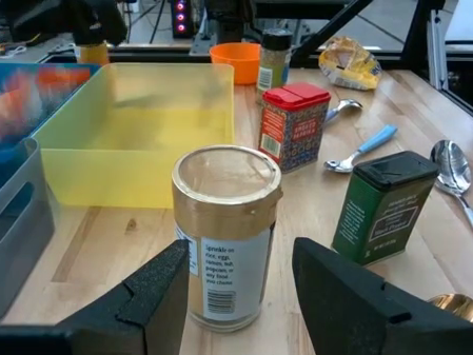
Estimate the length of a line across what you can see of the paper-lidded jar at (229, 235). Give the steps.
Real span ≈ 12.2 cm
Edge pixels: (224, 144), (235, 329)
Apparent span = √((235 - 224)² + (329 - 144)²) = 185 px
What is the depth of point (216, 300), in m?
0.208
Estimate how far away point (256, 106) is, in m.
0.532
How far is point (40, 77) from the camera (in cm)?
47.2
